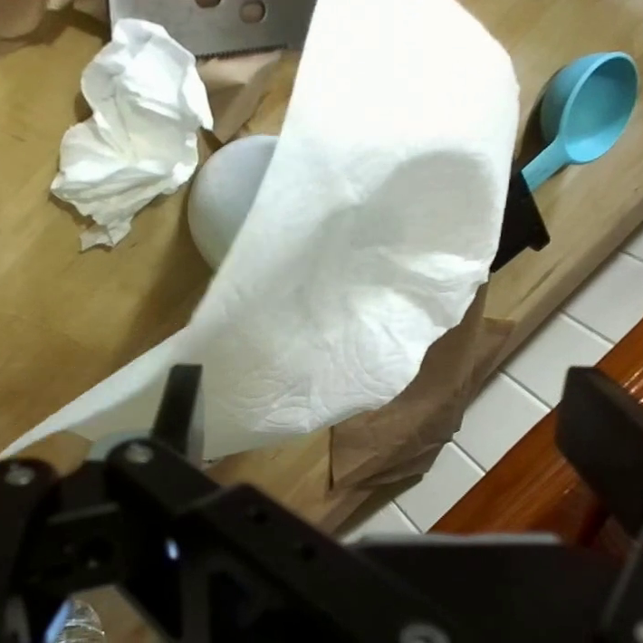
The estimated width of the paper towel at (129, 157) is 57 millimeters.
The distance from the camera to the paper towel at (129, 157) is 293 millimeters.
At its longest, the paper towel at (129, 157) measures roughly 104 millimeters.
